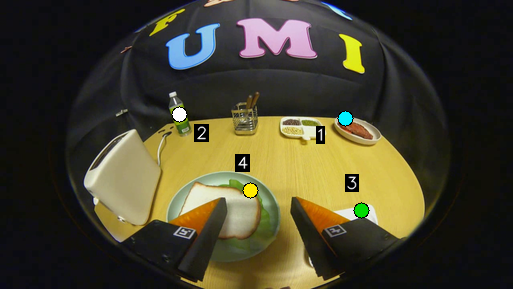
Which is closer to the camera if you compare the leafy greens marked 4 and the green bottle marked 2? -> the leafy greens
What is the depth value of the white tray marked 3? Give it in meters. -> roughly 0.162 meters
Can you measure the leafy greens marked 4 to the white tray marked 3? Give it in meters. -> roughly 0.217 meters
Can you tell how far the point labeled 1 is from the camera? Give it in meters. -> roughly 0.458 meters
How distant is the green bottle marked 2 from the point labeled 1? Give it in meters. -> roughly 0.685 meters
